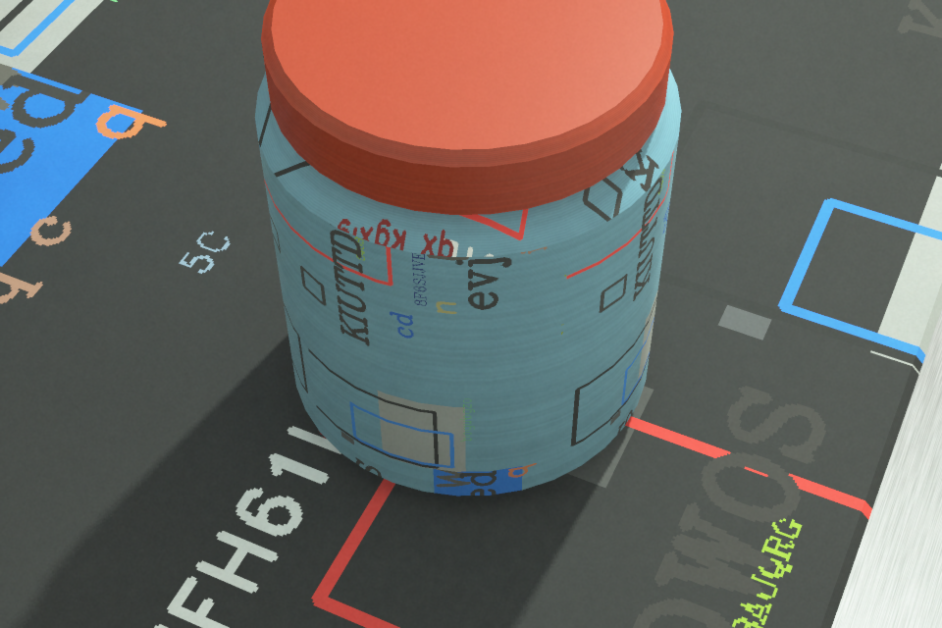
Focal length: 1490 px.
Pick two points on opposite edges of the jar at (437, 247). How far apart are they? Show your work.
Real size ≈ 7.4 cm
Edge pixels: (275, 247), (662, 247)
Size in pixels = 662 - 275 = 387 px
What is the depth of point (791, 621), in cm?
29.4
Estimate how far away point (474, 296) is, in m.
0.259
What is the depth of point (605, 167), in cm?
25.2
